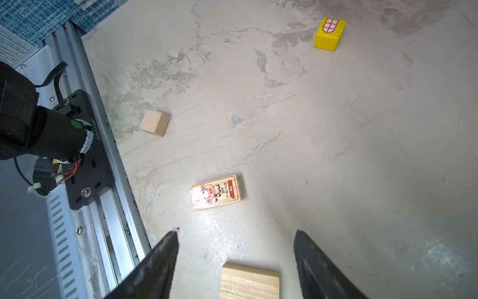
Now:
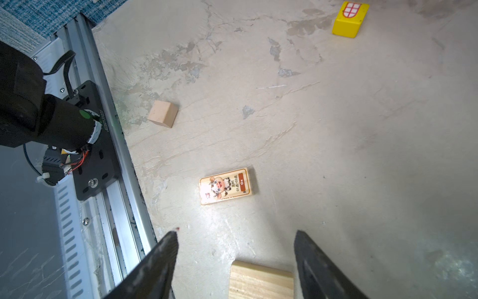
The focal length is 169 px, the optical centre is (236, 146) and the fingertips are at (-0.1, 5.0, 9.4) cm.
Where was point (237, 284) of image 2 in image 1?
[228, 285]
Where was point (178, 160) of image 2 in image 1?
[170, 168]
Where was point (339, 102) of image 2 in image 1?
[320, 111]
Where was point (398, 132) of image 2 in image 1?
[373, 139]
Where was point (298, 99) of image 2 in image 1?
[283, 108]
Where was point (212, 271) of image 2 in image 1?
[204, 274]
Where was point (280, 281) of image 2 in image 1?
[267, 281]
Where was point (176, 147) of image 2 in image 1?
[168, 156]
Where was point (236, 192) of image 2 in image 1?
[226, 198]
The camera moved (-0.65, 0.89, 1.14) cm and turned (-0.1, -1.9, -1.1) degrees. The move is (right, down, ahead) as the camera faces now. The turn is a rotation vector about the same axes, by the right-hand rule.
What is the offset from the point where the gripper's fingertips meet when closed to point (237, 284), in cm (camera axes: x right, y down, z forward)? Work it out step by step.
In image 1: (228, 285)
Lens distortion: small
With the camera's turn undone = (228, 285) rotated by (0.1, 1.9, 1.1) degrees = (231, 284)
Parallax in x = 231 - 237 = -6 px, too small to triangulate
Estimated depth: about 16.2 cm
Right of the camera: about 0.2 cm
Down from the camera: about 12.4 cm
From the fingertips = (right, down, depth) - fingertips = (0.2, 12.4, 16.2) - (-0.1, 5.0, 9.4) = (0.3, 7.4, 6.8) cm
Is that point where the fingertips would close? no
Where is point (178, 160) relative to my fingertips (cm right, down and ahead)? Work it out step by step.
In image 1: (170, 168)
Lens distortion: small
With the camera's turn undone = (170, 168) rotated by (0.1, 1.9, 1.1) degrees = (176, 166)
Parallax in y = 166 - 160 = 6 px, too small to triangulate
Estimated depth: about 22.9 cm
Right of the camera: about -7.8 cm
Down from the camera: about 1.7 cm
From the fingertips = (right, down, depth) - fingertips = (-7.8, 1.7, 22.9) - (-0.1, 5.0, 9.4) = (-7.7, -3.3, 13.5) cm
Is that point where the fingertips would close? no
